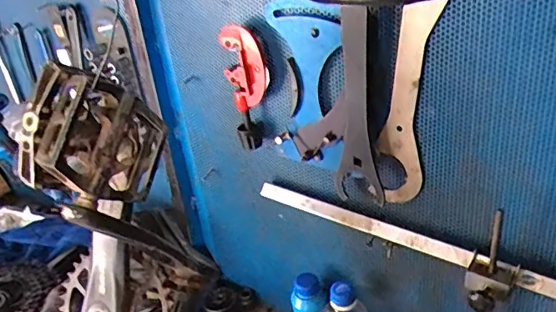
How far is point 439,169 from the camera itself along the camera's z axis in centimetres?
54.2

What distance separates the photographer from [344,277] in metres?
0.699

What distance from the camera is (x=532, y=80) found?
456mm

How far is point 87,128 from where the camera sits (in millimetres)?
458

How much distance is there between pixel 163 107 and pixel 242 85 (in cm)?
18.7

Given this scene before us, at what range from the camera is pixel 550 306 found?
21.35 inches

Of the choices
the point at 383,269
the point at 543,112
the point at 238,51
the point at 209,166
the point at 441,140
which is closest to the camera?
the point at 543,112

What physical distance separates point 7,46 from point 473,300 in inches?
34.61

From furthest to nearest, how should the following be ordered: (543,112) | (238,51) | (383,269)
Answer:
(383,269) → (238,51) → (543,112)

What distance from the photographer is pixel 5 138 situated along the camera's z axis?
3.209 feet

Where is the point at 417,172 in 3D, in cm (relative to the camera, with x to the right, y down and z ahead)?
(14.7, 1.7, 55.0)

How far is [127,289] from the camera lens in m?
0.496

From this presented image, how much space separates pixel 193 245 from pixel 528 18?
61.8 cm

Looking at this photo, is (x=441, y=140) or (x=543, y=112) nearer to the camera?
(x=543, y=112)

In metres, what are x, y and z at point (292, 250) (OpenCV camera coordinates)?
(0.021, 0.136, 0.749)

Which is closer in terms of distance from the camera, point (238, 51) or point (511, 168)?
point (511, 168)

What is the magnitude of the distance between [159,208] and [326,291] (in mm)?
338

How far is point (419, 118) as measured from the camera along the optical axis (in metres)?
0.522

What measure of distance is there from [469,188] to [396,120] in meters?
0.102

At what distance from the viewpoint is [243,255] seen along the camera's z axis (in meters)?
0.847

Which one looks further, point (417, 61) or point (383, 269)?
point (383, 269)

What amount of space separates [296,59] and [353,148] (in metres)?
0.113

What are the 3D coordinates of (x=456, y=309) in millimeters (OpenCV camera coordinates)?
(209, 179, 609)
